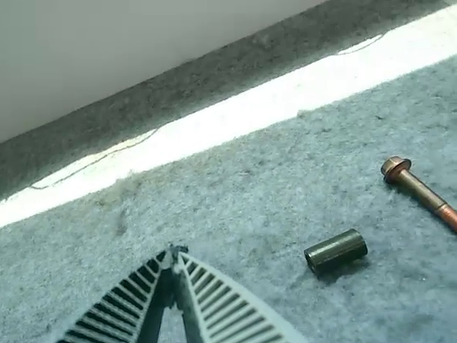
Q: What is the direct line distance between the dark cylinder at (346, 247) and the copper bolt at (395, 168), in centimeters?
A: 6.9 centimeters
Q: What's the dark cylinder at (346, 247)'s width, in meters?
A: 0.017 meters
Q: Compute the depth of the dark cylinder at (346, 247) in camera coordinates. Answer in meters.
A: 0.230 meters
